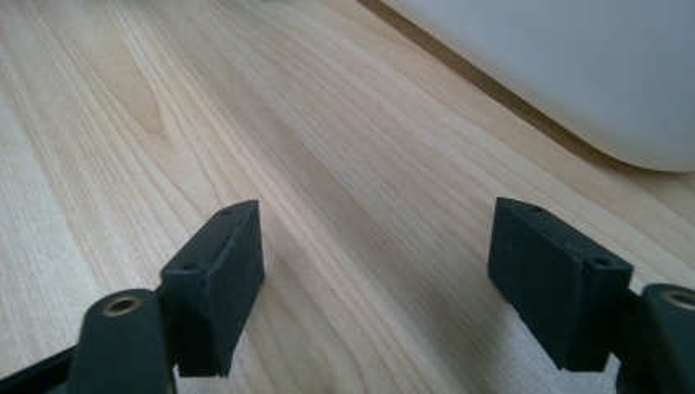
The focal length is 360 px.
From where the picture was taken, the spot at pixel (274, 248) is about 109 mm away.
The spot at pixel (572, 378) lies at a distance from the spot at pixel (330, 330) of about 60 mm.
distance from the spot at pixel (172, 186) to the spot at pixel (169, 150) is roughly 16 mm
The depth at the spot at pixel (572, 378) is 85 mm.
Looking through the camera, the spot at pixel (448, 30) is about 135 mm away.
The 3D distance between the spot at pixel (274, 248) and the spot at pixel (448, 30) comes to 103 mm.
Of the spot at pixel (330, 330) and the spot at pixel (169, 150), the lower depth value goes to the spot at pixel (330, 330).
Looking through the camera, the spot at pixel (172, 186) is about 120 mm away.
